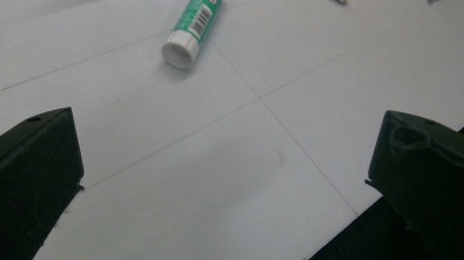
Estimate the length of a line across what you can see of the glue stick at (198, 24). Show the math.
Real span ≈ 2.2 cm
Endpoints: (182, 16), (208, 29)
Span in the image = √((208 - 182)² + (29 - 16)²) = 29 px
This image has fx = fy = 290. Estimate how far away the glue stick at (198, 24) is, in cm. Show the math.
Distance from the camera = focal length × real span / span in the image = 290 × 2.2 / 29 = 22.0 cm
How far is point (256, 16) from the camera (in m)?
0.268
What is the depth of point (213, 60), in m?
0.237
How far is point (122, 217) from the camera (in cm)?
17.2
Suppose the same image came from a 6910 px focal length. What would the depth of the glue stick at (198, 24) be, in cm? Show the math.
Distance from the camera = focal length × real span / span in the image = 6910 × 2.2 / 29 = 524.2 cm
